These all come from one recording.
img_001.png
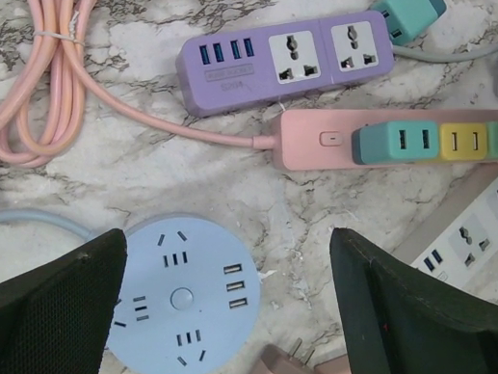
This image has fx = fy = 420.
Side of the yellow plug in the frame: right.
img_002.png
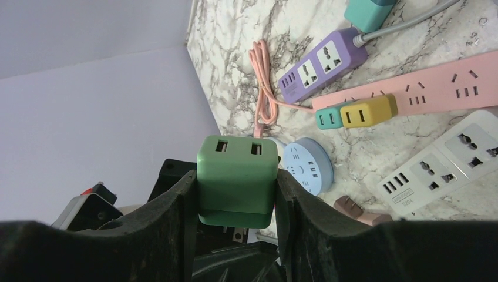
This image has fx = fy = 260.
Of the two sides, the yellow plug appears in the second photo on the right.
